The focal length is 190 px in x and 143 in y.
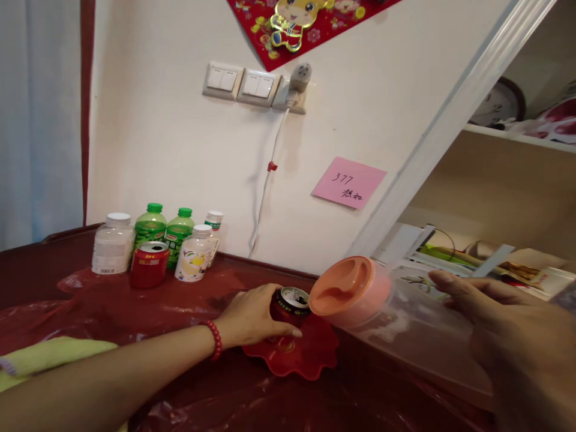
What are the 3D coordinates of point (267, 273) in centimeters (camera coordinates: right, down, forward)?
(-6.6, 22.4, 55.3)

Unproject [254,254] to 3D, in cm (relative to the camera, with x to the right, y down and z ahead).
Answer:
(-11.1, 16.5, 59.2)

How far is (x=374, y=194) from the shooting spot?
0.555 metres

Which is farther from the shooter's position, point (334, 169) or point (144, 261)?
point (334, 169)

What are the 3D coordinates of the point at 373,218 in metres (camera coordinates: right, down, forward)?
(0.225, 0.010, 0.575)

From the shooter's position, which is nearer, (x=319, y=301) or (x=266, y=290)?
(x=319, y=301)

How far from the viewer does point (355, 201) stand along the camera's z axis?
0.553 meters

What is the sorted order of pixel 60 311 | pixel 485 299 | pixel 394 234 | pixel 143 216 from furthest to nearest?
pixel 394 234, pixel 143 216, pixel 60 311, pixel 485 299

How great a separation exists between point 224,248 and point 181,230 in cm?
18.3

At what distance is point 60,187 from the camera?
369mm

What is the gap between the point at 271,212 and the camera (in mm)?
543

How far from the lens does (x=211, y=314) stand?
34.0 centimetres

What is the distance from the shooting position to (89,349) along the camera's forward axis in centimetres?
18.7

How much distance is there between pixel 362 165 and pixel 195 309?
1.892 ft

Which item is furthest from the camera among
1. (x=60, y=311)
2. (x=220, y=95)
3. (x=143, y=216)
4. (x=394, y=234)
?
(x=394, y=234)

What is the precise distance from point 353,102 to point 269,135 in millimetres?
210

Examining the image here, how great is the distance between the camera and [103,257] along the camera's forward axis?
0.319m

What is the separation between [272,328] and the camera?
274mm

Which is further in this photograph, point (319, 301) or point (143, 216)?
point (143, 216)

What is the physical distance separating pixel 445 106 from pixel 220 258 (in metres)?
0.731

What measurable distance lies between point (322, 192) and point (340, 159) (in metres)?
0.114

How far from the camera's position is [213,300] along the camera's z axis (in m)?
0.375

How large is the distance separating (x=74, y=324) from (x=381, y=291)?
0.431m
